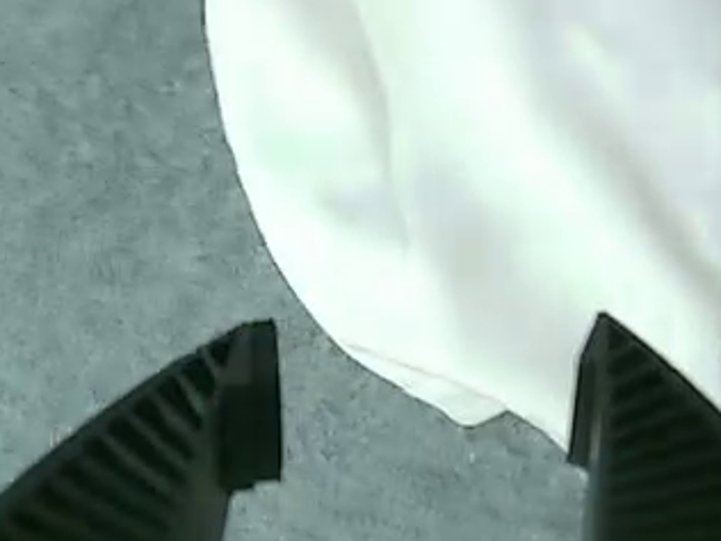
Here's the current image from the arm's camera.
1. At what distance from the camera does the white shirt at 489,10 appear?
260 mm
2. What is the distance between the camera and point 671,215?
240 mm
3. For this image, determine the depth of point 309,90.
292 mm
